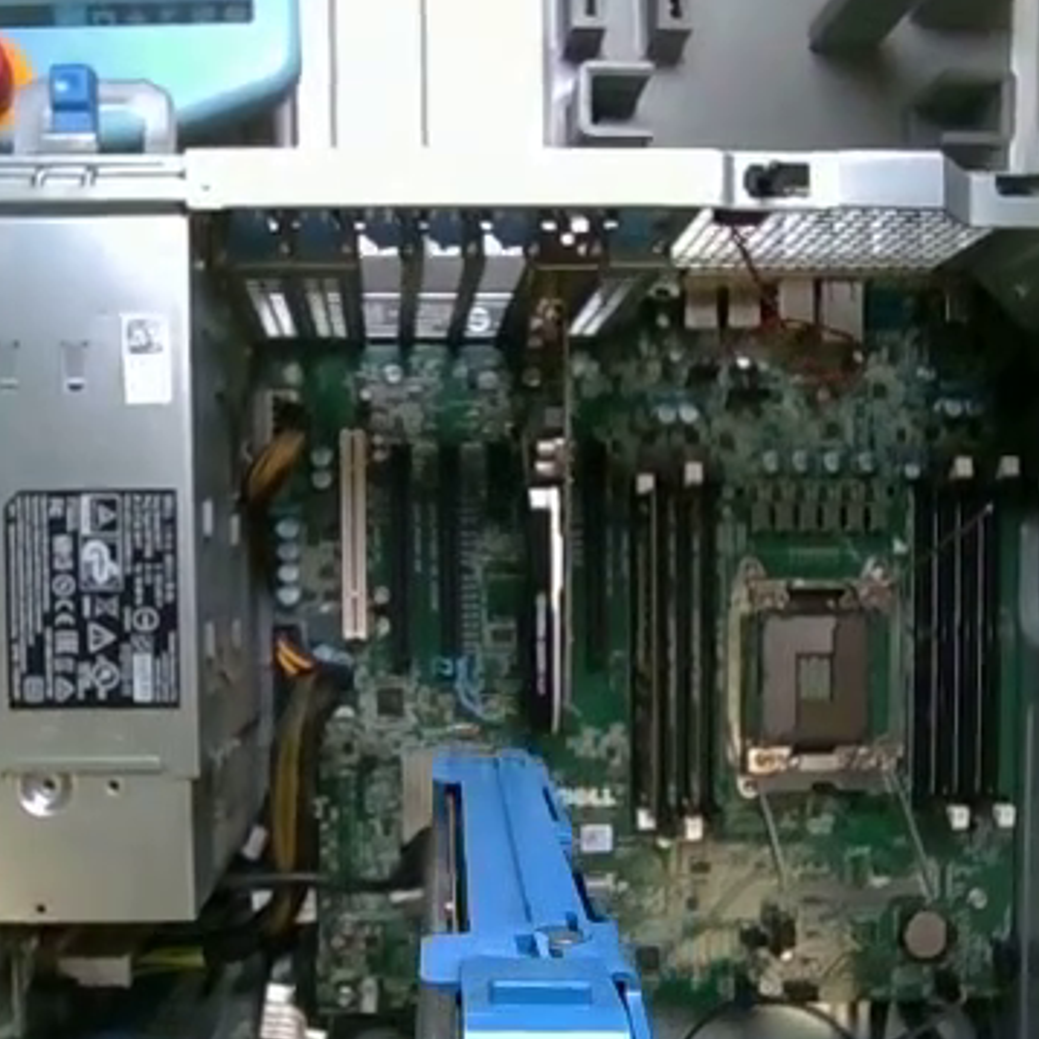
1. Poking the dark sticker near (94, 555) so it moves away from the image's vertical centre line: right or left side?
Right.
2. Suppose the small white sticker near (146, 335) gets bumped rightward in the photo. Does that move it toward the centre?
Yes.
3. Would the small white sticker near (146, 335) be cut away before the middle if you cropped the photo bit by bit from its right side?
No.
